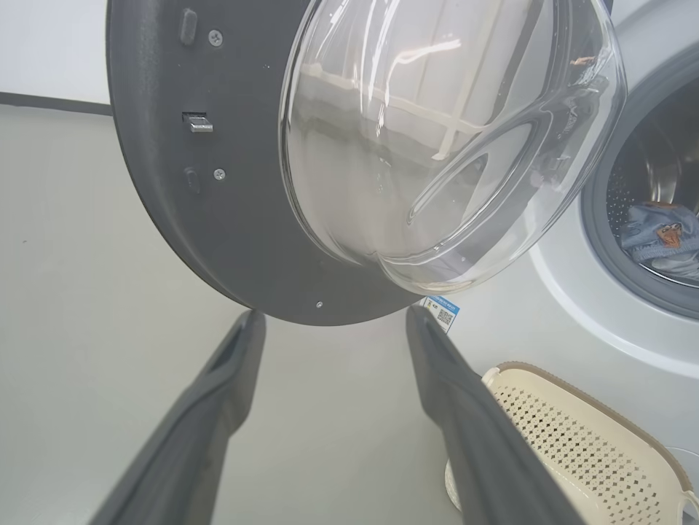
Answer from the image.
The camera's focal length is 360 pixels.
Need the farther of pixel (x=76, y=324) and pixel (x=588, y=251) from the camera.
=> pixel (x=76, y=324)
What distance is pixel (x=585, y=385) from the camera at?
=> 555 mm
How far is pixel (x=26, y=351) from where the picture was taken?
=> 535 mm
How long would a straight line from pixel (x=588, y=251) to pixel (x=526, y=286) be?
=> 99 mm
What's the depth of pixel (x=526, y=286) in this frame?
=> 554 mm
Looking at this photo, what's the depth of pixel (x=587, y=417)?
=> 537 mm
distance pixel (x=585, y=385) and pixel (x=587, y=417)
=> 47 mm
